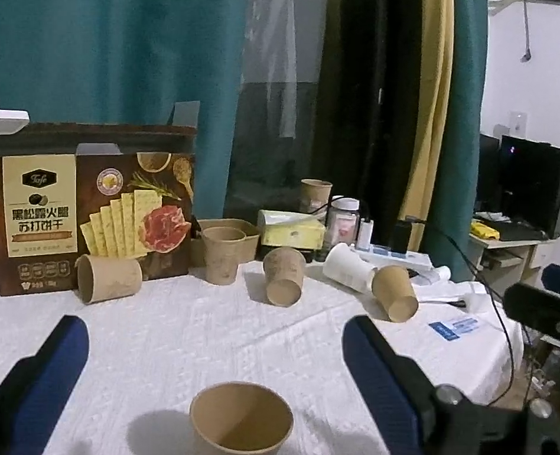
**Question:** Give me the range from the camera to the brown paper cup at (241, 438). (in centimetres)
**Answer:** 27.0 centimetres

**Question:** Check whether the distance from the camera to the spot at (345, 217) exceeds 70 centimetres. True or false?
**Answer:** true

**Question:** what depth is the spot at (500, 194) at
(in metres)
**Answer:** 1.675 metres

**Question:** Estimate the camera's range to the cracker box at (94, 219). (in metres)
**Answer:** 0.487 metres

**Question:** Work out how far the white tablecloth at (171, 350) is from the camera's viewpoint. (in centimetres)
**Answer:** 41.4 centimetres

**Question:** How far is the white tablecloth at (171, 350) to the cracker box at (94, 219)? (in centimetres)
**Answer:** 22.9 centimetres

